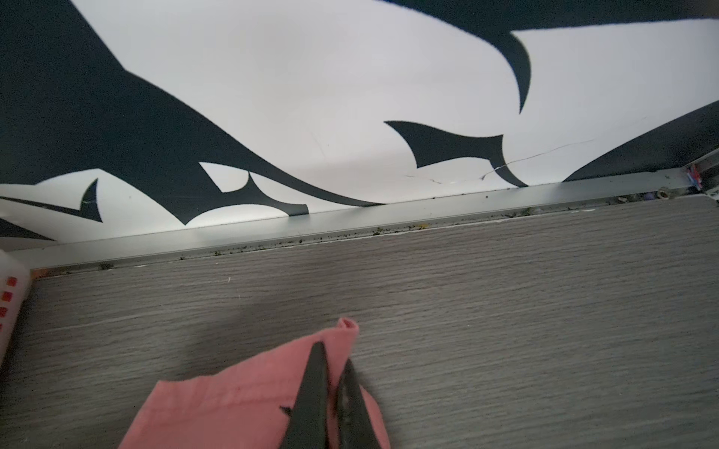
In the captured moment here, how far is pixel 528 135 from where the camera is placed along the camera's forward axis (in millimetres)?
183

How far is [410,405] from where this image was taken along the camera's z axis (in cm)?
17.7

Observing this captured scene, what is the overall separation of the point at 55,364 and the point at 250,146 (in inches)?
8.53

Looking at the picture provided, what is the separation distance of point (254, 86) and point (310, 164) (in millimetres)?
65

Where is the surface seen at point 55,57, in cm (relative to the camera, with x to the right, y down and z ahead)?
(-12.3, -6.8, 10.6)

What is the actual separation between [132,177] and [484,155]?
0.260 meters

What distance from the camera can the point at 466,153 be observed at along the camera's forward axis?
0.192m

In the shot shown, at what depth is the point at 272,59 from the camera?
0.118 m

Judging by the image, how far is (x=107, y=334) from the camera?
19.7 cm

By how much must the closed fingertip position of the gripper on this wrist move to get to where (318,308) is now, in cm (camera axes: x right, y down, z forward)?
(-2.1, 1.1, 10.9)

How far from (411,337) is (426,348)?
0.042 ft

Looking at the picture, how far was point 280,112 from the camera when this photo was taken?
14.5 cm

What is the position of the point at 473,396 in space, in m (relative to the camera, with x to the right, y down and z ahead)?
(0.091, 0.113, 0.178)

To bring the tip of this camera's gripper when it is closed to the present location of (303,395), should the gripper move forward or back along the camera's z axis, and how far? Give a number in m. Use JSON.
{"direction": "back", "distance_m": 0.026}

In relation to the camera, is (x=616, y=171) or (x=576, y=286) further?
(x=616, y=171)

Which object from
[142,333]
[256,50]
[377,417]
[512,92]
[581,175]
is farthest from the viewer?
[581,175]

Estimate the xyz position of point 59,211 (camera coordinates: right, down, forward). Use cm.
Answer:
(-22.8, -1.2, 20.1)

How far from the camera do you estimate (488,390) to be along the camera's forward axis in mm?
179

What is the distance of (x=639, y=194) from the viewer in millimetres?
243

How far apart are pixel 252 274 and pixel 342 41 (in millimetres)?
173

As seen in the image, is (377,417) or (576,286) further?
(576,286)

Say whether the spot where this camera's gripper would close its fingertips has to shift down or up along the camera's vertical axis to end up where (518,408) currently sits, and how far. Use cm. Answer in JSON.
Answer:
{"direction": "down", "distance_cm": 6.9}

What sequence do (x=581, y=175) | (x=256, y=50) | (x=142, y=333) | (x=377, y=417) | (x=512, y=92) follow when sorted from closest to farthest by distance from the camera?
(x=256, y=50) → (x=512, y=92) → (x=377, y=417) → (x=142, y=333) → (x=581, y=175)

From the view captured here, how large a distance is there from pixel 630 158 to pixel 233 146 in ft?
1.084

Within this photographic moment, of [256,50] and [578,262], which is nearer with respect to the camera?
[256,50]

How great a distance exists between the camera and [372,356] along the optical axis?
0.619ft

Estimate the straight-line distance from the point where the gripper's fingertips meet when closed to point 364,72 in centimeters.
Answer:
12.9
